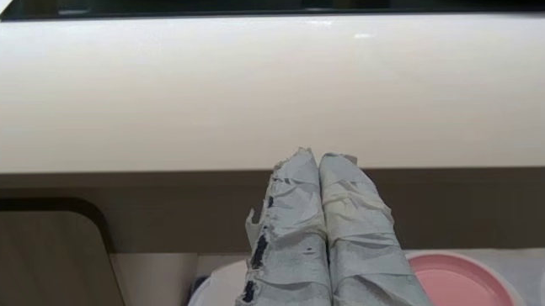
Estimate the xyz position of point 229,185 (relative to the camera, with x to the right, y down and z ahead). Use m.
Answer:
(-0.033, 0.025, 0.418)

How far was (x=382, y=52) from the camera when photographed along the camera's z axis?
55.9 centimetres

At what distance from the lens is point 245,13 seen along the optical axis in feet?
2.093

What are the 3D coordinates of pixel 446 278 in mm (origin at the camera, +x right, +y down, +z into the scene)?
(269, 196, 838)

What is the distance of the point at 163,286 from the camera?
690 millimetres

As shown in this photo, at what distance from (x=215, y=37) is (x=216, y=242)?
0.234m

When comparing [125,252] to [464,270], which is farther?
[464,270]

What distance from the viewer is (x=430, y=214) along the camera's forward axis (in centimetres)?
43.5

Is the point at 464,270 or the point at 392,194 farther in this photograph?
the point at 464,270

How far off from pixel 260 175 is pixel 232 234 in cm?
7.3

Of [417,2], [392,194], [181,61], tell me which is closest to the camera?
[392,194]

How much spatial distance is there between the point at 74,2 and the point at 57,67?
0.163 m

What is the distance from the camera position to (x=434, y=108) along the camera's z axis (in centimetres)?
47.5

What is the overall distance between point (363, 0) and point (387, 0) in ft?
0.093

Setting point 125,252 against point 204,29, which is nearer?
point 125,252

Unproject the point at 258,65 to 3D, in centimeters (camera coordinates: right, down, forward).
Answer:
(-1.4, -8.3, 54.0)

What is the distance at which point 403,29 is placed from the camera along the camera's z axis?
0.600m

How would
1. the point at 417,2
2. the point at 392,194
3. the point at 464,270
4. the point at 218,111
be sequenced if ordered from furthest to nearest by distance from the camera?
the point at 464,270
the point at 417,2
the point at 218,111
the point at 392,194

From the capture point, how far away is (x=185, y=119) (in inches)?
18.35

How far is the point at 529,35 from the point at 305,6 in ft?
0.799

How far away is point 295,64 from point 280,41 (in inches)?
1.93

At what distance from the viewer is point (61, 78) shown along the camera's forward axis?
1.734 ft

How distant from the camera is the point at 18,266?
0.472 meters
